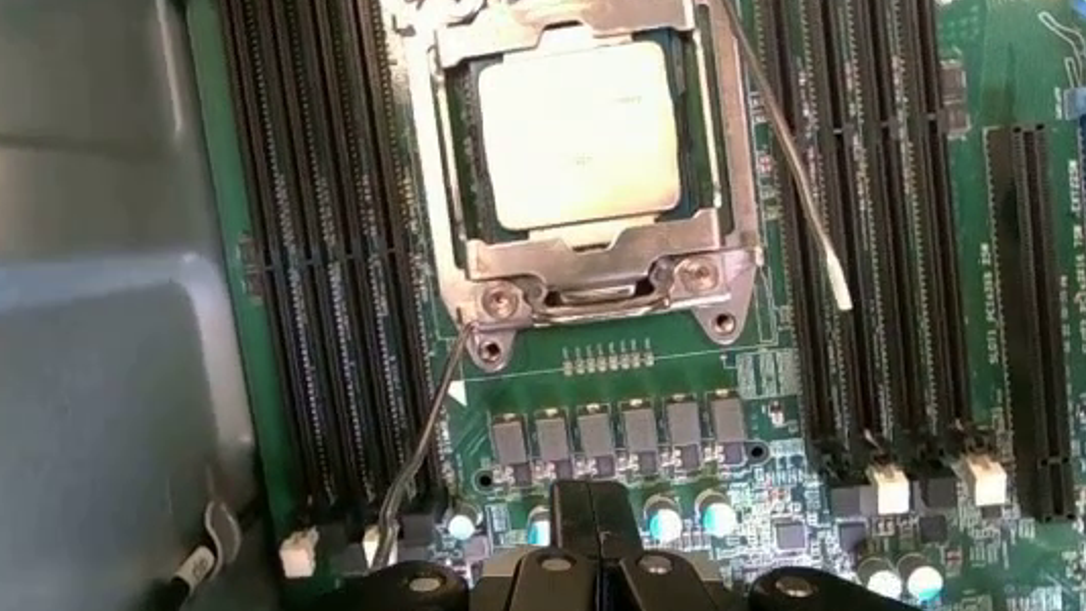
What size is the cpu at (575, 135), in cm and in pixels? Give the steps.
True size: about 4.3 cm
Opposite edges: (486, 146), (676, 123)
Size in the image = sqrt((676 - 486)^2 + (146 - 123)^2) = 191 px
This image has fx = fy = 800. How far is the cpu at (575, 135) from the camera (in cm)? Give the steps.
Depth = focal length * true size / size in the image = 800 * 4.3 / 191 = 18.0 cm
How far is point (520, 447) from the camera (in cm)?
18.9
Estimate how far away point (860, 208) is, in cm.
18.1
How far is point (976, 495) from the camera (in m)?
0.170
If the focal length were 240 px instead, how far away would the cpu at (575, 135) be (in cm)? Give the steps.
Depth = focal length * true size / size in the image = 240 * 4.3 / 191 = 5.4 cm
